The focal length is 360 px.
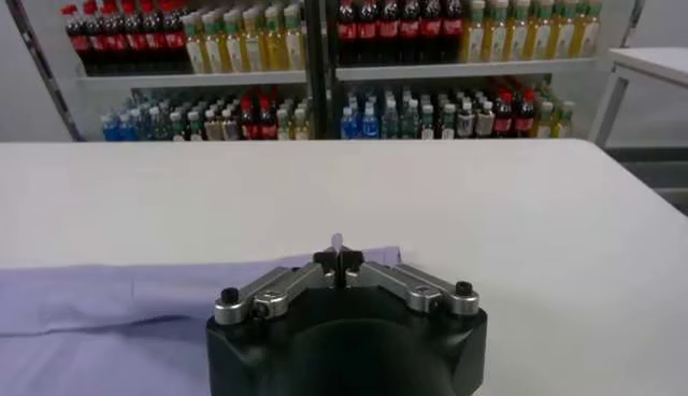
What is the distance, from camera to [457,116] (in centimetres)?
133.5

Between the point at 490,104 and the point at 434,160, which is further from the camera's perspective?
the point at 490,104

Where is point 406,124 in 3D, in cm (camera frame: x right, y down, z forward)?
(22.2, -29.3, 134.2)

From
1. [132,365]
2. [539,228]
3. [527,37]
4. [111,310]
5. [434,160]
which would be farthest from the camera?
[527,37]

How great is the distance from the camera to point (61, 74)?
1292mm

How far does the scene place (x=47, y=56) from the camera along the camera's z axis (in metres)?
1.24

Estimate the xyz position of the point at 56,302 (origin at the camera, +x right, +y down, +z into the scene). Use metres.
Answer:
(-0.247, 0.085, 0.299)

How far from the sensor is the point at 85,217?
408 mm

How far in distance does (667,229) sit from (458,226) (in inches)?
7.87

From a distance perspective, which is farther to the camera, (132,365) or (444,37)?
(444,37)

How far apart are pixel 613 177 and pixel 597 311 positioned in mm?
239

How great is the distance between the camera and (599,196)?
1.304 ft

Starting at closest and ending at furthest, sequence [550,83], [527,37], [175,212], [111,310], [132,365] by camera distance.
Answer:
1. [132,365]
2. [111,310]
3. [175,212]
4. [527,37]
5. [550,83]

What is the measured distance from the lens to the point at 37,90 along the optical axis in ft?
6.58

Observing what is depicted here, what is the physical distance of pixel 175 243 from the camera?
36.0cm

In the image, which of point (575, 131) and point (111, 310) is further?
point (575, 131)

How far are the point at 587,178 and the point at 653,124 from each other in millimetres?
2105

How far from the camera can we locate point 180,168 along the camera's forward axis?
0.50 metres

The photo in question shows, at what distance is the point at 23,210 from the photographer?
427 mm

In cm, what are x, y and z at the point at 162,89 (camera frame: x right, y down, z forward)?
(-82.7, -50.1, 158.3)

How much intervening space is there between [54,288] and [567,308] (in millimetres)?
433

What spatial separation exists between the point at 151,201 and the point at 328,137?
3.115 feet

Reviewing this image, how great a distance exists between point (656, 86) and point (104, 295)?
2.46 meters
